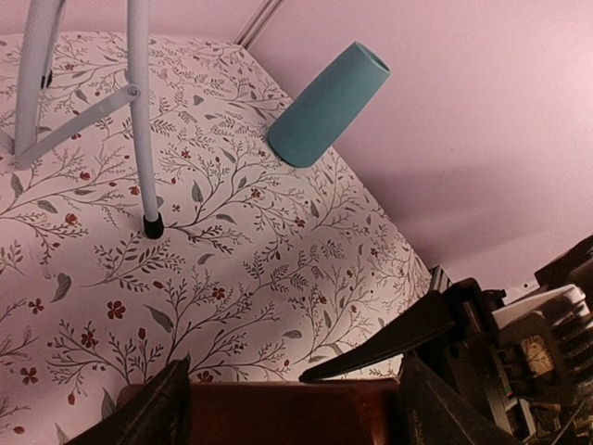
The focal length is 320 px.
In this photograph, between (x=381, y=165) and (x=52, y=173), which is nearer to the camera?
(x=52, y=173)

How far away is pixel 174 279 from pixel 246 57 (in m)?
0.580

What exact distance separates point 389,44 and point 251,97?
0.313 m

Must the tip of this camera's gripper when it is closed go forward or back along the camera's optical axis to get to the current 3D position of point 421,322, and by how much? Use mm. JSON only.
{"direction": "forward", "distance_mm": 49}

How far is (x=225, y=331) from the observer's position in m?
0.283

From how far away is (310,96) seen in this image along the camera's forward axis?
0.446 m

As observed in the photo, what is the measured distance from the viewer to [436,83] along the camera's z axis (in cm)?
55.7

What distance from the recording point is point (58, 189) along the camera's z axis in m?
0.243

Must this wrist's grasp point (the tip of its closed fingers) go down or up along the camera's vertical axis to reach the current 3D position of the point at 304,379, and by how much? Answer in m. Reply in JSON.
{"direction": "down", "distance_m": 0.028}

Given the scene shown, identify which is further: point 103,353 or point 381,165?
point 381,165

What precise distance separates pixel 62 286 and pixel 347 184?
20.32 inches

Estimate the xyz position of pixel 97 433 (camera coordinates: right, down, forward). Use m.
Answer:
(-0.044, 0.048, 0.050)

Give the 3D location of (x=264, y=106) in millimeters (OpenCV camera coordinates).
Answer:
(-55, -216, 581)

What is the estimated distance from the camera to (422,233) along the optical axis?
26.74 inches

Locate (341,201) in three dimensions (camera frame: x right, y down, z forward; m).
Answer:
(0.085, -0.030, 0.554)

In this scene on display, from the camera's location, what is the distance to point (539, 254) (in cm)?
55.0

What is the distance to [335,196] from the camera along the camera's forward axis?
55.3 cm

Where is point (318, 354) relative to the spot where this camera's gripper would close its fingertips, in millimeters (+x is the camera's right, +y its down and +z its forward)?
(28, 102, 241)

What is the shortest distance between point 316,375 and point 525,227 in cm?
64.3

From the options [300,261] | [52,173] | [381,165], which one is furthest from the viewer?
[381,165]

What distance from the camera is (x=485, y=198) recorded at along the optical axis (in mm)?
584

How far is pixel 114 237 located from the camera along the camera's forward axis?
10.24 inches

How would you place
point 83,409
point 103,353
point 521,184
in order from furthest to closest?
point 521,184 → point 103,353 → point 83,409

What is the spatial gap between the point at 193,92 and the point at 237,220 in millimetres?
241

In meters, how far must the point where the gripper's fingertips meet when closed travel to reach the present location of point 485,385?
0.100

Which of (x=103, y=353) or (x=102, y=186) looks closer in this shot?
(x=103, y=353)

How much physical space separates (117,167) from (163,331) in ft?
0.590
